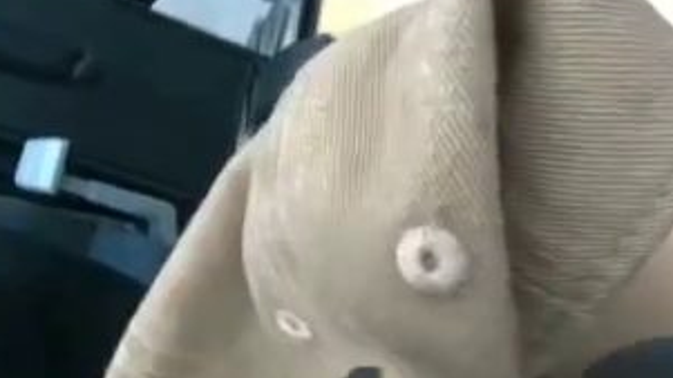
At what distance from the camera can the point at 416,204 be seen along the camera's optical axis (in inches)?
3.57

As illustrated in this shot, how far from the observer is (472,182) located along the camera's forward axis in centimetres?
8.8

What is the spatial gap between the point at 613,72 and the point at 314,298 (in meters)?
0.05

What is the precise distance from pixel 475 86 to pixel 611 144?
2.0cm

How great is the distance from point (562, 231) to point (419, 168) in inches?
0.88

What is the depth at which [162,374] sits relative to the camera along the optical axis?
0.465 feet

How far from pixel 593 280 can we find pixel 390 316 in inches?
1.13

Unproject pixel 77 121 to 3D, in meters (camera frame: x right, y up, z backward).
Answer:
(-0.555, 0.138, -1.639)

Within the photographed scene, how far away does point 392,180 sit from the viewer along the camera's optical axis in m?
0.09

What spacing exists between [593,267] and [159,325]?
8.4 cm

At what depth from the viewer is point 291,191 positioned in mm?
108

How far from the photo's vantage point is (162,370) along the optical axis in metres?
0.14

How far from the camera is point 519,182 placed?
9.7 centimetres

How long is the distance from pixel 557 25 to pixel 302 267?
0.05m

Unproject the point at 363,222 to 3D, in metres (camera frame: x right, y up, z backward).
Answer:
(0.004, -0.005, -0.097)

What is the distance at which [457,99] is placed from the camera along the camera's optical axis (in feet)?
0.29

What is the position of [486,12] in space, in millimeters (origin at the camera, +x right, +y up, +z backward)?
(19, 22, -92)

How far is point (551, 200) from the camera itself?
96 mm
